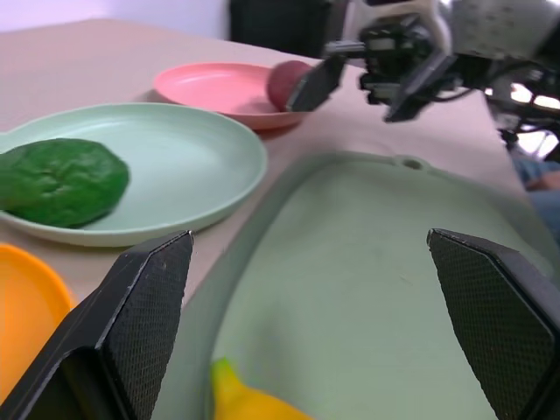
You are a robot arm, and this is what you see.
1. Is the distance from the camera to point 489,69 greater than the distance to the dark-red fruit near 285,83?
No.
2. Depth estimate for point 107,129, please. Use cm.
31.7 centimeters.
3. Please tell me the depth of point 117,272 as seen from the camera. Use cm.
7.0 centimeters.
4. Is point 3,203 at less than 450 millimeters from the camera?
Yes.
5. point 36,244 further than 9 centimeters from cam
Yes.
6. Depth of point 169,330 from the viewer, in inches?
3.2 inches.
